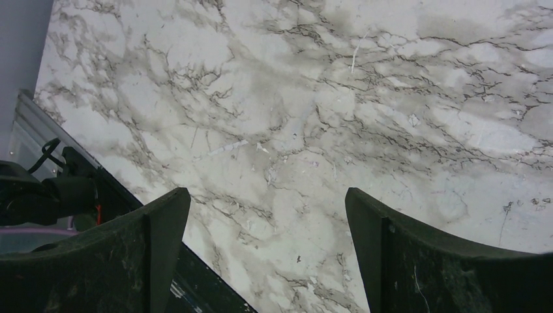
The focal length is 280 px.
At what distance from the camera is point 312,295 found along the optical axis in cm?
30.3

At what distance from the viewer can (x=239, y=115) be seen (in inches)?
13.03

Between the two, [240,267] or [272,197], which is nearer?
[272,197]

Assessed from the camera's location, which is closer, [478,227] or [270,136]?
[478,227]

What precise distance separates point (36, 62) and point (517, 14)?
73.8 centimetres

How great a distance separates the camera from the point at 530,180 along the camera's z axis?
0.21 m

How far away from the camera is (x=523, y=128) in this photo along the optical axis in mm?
215

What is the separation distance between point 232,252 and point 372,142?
0.21m

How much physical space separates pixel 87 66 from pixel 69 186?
0.643 ft

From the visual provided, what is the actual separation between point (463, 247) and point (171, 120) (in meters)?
0.37

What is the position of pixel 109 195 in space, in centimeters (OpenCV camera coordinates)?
(-26.4, 5.9, 43.9)

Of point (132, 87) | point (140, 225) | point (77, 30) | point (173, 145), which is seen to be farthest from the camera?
point (77, 30)

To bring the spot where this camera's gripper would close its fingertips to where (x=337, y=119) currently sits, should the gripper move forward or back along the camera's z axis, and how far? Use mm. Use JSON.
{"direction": "forward", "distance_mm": 130}

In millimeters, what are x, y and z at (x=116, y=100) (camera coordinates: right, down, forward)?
(-248, -88, 429)

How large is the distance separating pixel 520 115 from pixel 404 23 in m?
0.12

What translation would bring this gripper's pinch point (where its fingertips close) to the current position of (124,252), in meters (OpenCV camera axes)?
(-0.040, 0.010, -0.064)

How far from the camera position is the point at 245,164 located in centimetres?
33.1

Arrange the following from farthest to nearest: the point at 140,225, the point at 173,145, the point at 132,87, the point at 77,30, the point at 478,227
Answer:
the point at 77,30, the point at 132,87, the point at 173,145, the point at 478,227, the point at 140,225

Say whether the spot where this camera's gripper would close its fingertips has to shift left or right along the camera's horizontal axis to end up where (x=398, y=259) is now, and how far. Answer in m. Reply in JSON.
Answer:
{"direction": "right", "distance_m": 0.044}

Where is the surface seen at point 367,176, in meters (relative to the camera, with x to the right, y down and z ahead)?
(0.085, 0.017, 0.270)

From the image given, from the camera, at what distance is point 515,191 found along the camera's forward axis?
0.22 m

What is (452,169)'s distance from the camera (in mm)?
238

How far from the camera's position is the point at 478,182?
9.05 inches

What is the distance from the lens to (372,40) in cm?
26.0

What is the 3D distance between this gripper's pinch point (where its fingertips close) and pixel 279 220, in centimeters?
17.5

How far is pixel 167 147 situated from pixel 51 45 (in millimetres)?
336
